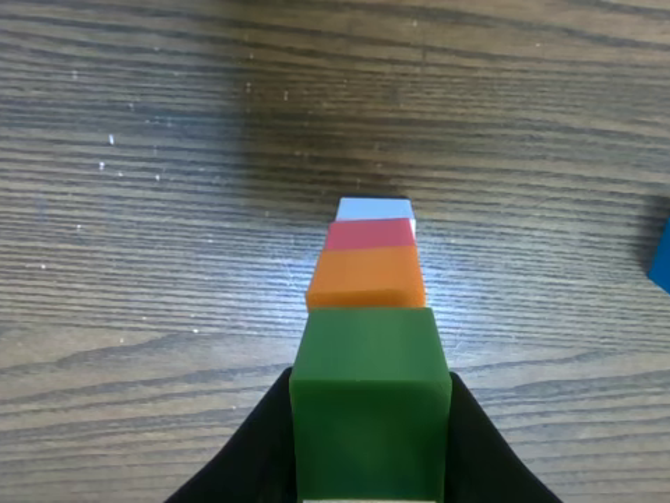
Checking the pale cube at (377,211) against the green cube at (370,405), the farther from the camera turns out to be the pale cube.
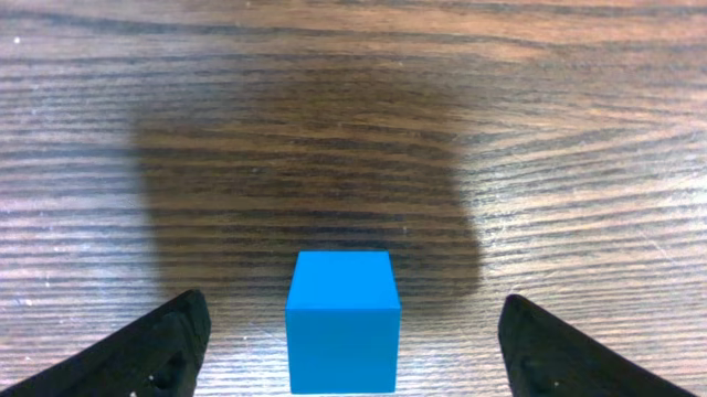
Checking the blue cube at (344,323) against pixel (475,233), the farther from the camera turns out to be pixel (475,233).
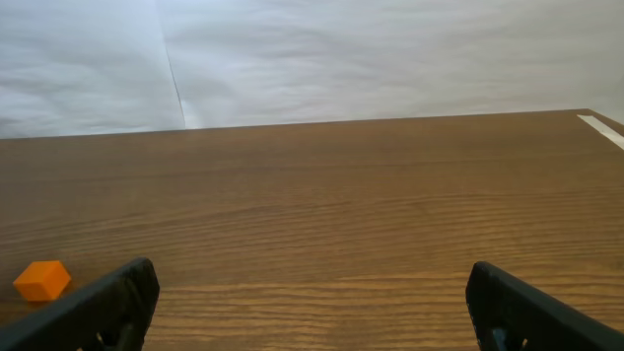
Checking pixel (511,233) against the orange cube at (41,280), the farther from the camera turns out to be pixel (511,233).
